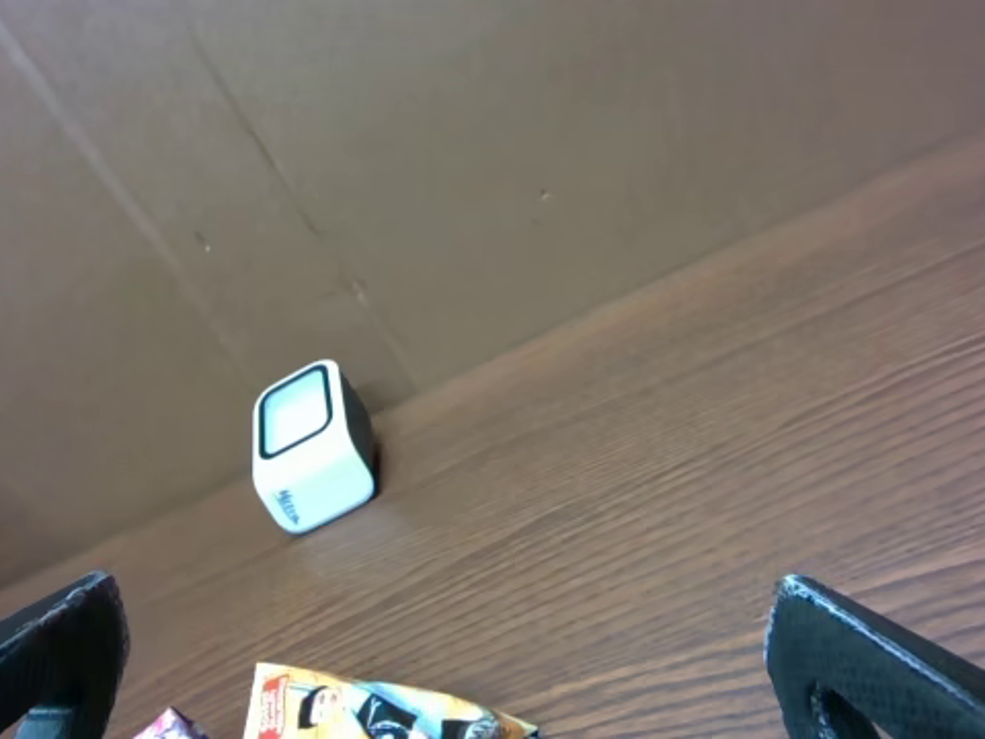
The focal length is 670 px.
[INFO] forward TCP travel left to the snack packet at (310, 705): 12.5 centimeters
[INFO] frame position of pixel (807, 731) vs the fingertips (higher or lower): lower
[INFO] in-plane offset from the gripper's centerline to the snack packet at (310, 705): left by 5.7 centimeters, down by 17.8 centimeters
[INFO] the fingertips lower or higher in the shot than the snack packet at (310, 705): higher
